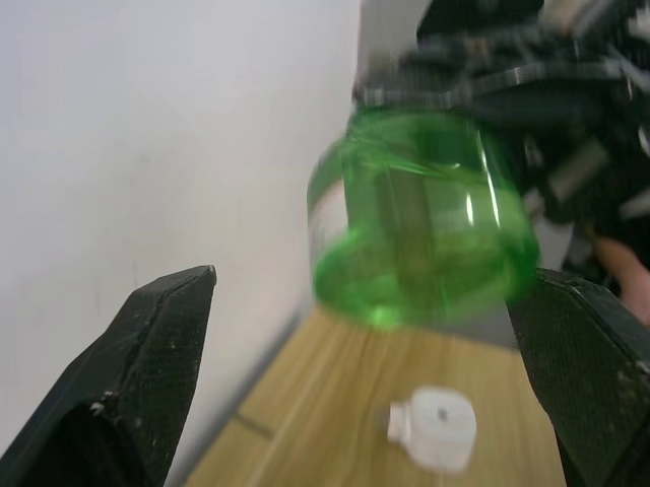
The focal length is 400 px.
Prompt: i need the depth for the surface at (529, 244)
(A) 3 in
(B) 6 in
Response: A

Prompt: Could you work out the distance between the mosquito repellent heater at (432, 431) and the surface at (529, 244)?
(A) 12 in
(B) 22 in
(C) 6 in
(D) 40 in
Response: A

Prompt: Is the mosquito repellent heater at (432, 431) further back in the scene than the surface at (168, 431)?
(A) Yes
(B) No
Response: A

Prompt: Which is the more faraway one, the surface at (363, 415) or the surface at (193, 329)?
(A) the surface at (363, 415)
(B) the surface at (193, 329)
Response: A

